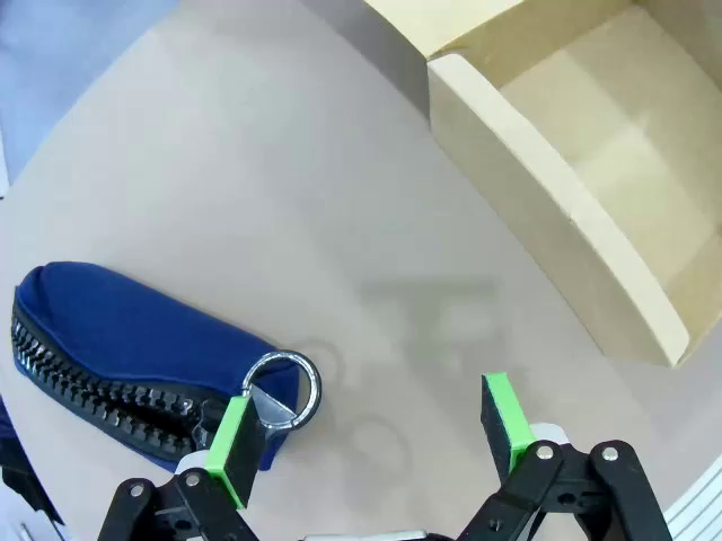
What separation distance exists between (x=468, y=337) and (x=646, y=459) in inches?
6.30

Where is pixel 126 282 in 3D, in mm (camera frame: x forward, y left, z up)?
(259, 166, -4)

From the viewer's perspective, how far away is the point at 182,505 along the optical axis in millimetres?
85

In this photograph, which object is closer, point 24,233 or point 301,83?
point 301,83

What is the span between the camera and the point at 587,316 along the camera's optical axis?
0.214 metres

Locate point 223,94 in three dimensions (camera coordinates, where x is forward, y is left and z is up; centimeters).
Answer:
(29.0, 10.8, 14.4)

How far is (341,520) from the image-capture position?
24.1 centimetres

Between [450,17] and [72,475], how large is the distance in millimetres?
454

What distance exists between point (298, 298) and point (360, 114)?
0.435 ft

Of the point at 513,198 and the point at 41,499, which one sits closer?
the point at 513,198

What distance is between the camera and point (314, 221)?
0.265 m

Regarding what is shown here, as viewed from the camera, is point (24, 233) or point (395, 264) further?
point (24, 233)

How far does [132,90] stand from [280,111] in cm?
16.3

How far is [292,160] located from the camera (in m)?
0.273

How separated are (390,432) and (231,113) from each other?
0.255m

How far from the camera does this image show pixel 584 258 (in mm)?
170

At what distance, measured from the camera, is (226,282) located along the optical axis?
0.888 ft

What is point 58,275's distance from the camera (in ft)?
0.764

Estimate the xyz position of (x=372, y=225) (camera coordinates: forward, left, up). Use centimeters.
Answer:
(25.9, -0.8, 3.2)

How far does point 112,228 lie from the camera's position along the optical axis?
29.4 centimetres

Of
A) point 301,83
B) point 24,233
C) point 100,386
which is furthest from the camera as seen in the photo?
point 24,233

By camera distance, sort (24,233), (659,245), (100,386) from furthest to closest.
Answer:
(24,233) → (659,245) → (100,386)

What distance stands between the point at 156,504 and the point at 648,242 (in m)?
0.296
